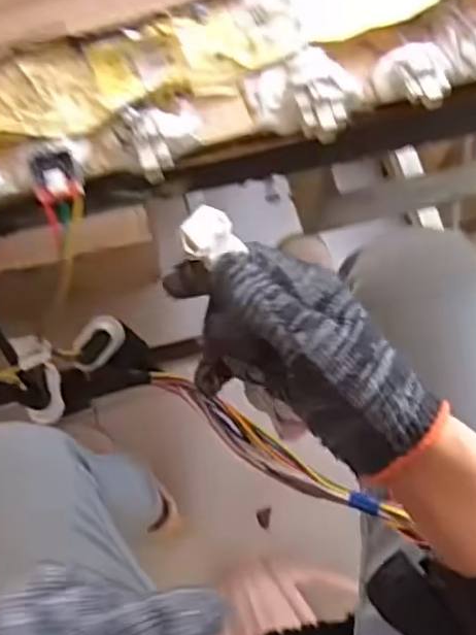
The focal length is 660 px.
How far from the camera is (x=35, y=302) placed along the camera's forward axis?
0.95m

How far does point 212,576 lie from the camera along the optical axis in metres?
1.03

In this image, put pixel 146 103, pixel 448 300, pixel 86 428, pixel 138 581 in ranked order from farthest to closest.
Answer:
1. pixel 86 428
2. pixel 138 581
3. pixel 448 300
4. pixel 146 103

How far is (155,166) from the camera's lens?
1.029 ft

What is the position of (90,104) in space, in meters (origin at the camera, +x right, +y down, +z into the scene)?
(-0.075, -0.107, 0.331)

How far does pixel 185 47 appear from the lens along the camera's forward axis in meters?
0.34

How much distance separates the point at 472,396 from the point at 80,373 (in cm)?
27.3

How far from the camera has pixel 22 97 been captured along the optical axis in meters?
0.33

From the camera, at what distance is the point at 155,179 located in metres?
0.32

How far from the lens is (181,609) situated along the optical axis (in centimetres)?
21.1

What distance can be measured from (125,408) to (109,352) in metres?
0.64

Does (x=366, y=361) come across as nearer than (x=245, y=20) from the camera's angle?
Yes

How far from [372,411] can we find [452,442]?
3.9 centimetres

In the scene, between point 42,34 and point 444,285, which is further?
point 444,285

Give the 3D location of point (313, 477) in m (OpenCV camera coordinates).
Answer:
(0.050, 0.107, 0.439)

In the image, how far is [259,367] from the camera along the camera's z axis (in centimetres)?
32.8

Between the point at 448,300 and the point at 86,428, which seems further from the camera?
the point at 86,428

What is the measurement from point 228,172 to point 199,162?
0.03 m

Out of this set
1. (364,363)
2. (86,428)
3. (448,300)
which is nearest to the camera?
(364,363)

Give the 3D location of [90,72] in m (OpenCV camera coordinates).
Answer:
(-0.076, -0.125, 0.335)

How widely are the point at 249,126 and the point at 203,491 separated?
0.82m

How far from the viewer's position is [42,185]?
1.039ft

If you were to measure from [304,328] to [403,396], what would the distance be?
52 mm
